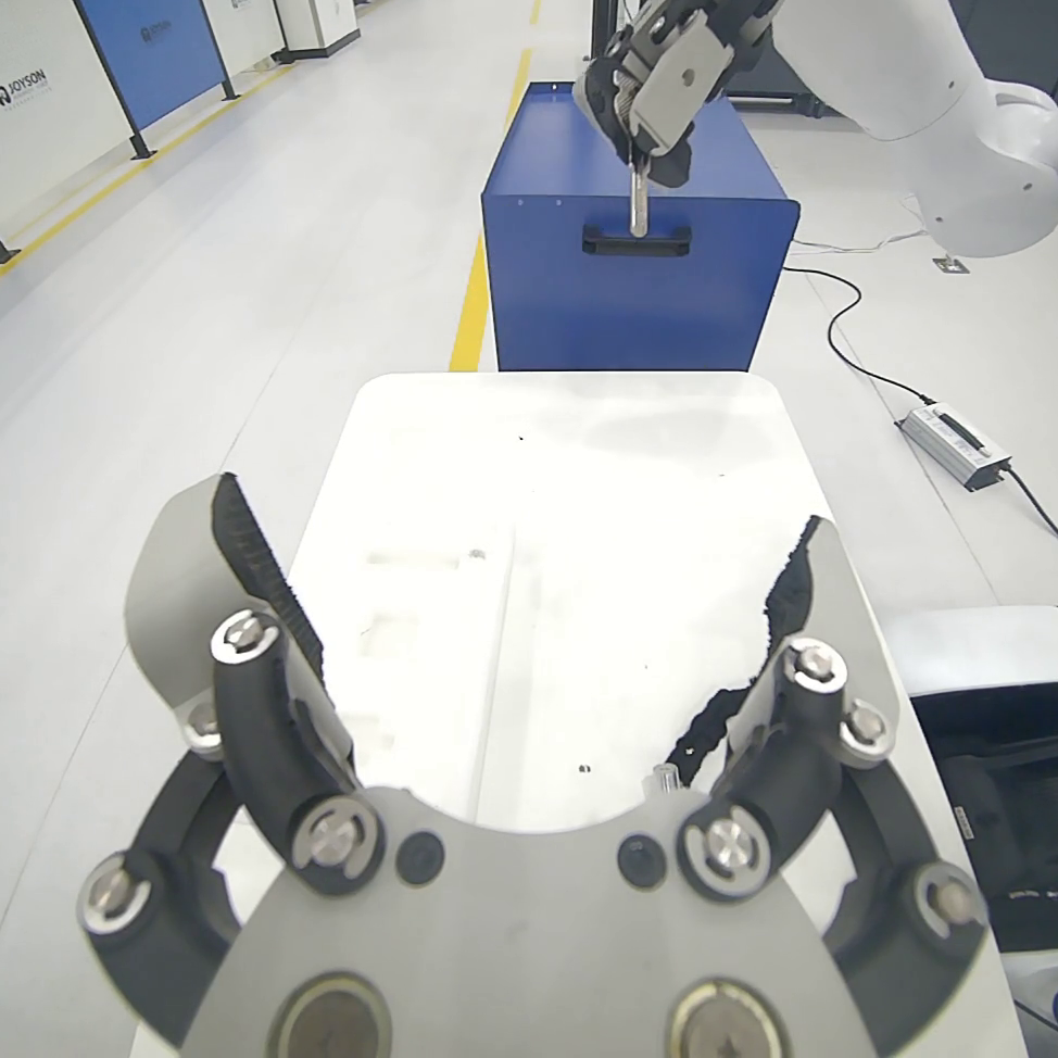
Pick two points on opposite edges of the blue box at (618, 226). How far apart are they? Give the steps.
Real span: about 40.2 cm
Edge pixels: (485, 226), (795, 226)
Span in the image = 795 - 485 = 310 px
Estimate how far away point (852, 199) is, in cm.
260.4
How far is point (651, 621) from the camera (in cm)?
50.8
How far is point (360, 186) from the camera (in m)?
2.798
